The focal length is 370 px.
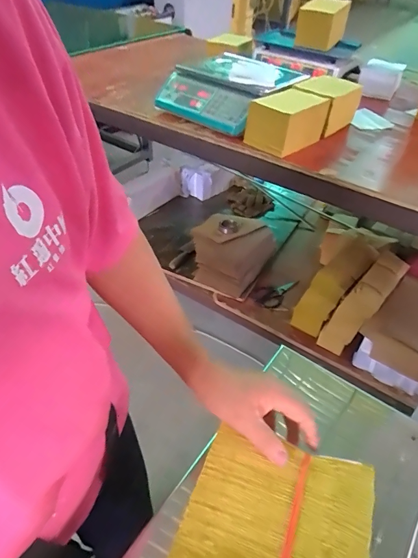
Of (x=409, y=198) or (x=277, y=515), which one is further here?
(x=409, y=198)

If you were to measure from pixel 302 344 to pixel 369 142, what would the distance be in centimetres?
59.4

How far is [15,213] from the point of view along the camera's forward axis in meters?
0.208

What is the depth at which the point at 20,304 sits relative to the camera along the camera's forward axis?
210 millimetres

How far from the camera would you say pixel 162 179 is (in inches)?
67.21

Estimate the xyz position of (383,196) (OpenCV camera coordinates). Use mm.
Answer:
(358, -170, 767)

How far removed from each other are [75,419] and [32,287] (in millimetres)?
117

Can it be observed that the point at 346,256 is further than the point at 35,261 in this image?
Yes

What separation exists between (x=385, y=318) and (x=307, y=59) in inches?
31.29

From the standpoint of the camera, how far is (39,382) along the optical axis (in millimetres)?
230

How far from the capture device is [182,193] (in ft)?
5.634

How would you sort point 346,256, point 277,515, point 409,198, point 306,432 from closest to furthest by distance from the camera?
point 277,515, point 306,432, point 409,198, point 346,256

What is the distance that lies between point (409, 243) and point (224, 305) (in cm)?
61.8

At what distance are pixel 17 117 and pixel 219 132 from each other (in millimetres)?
739

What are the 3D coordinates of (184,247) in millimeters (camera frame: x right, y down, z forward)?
(-84, -108, 1288)

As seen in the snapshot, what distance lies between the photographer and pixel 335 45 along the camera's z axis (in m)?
1.231

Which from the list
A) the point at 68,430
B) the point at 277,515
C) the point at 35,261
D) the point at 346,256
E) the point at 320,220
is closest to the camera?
the point at 35,261

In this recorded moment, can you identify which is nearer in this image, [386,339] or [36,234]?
[36,234]

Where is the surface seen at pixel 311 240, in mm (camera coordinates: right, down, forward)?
(390, -146, 1418)

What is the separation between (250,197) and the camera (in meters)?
1.625

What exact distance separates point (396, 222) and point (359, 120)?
405 mm

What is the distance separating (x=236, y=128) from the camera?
2.871 ft

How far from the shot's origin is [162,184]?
5.671 feet
